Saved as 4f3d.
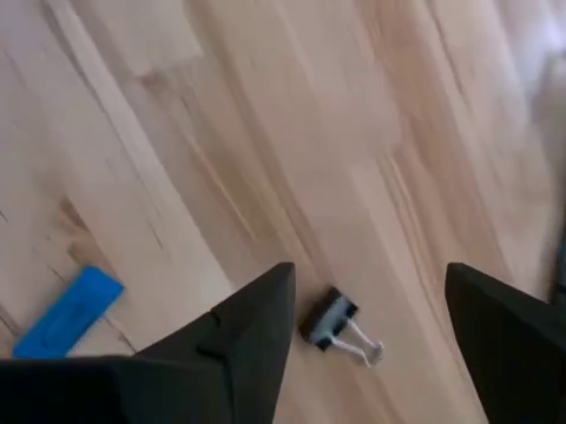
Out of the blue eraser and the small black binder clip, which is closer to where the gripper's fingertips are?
small black binder clip
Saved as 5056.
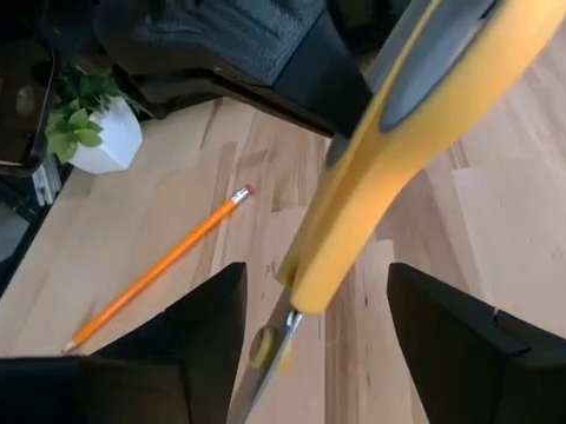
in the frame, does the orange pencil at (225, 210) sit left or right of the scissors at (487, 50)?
left
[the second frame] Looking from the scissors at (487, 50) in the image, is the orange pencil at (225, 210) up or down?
down
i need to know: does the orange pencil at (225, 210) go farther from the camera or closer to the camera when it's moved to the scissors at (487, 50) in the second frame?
closer
